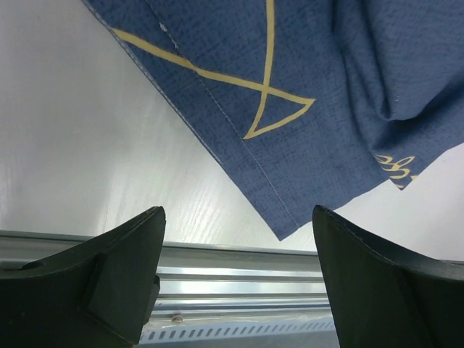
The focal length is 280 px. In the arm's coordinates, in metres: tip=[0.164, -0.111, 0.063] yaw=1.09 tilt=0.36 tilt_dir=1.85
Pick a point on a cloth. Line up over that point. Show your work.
Cloth: at (317, 101)
Where the gripper would land: (220, 166)
Gap right in the image ≈ 0.063 m
Gap up in the image ≈ 0.037 m
Image right, in the arm's axes = (cos(yaw), sin(yaw)) = (cos(1.09), sin(1.09)) = (0.462, 0.887)
Image up, in the arm's axes = (-sin(yaw), cos(yaw)) = (-0.887, 0.462)
Move = gap right × image right + gap up × image up = 0.063 × (0.462, 0.887) + 0.037 × (-0.887, 0.462) = (-0.004, 0.073) m
Goal = tip + move = (0.164, -0.111) + (-0.004, 0.073) = (0.160, -0.038) m
Distance to move = √((-0.004)² + 0.073²) = 0.073 m
Already lined up (within 0.02 m)? 0.073 ≥ 0.02, so no
